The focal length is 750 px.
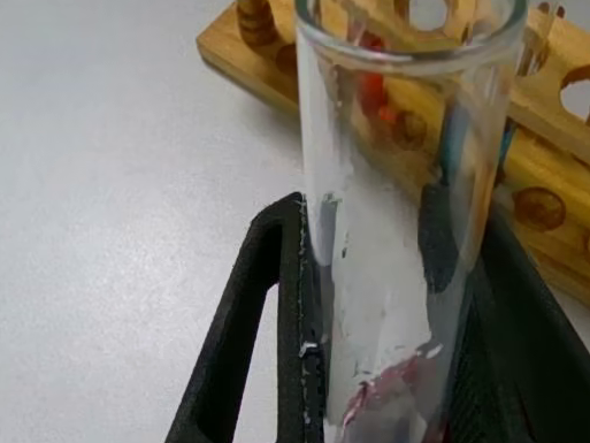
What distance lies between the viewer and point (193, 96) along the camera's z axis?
1.090ft

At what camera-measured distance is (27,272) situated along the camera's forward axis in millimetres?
296

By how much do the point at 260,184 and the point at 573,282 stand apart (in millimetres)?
127

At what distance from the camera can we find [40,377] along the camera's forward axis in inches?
10.82

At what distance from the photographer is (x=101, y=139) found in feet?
1.061

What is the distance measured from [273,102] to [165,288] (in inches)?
3.62

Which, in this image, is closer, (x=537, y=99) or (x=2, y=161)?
(x=537, y=99)

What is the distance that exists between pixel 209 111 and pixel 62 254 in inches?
3.44

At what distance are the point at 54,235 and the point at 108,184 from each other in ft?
0.099

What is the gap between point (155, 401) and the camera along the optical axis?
269 millimetres

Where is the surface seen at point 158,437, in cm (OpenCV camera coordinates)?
(-4.8, 7.6, 26.3)

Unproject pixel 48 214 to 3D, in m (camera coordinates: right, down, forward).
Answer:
(-0.100, -0.003, 0.307)

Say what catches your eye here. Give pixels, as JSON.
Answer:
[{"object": "clear test tube", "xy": [406, 172]}]

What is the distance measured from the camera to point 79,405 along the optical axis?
27.0 centimetres

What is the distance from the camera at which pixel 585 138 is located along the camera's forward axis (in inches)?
8.18

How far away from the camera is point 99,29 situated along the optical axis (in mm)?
353
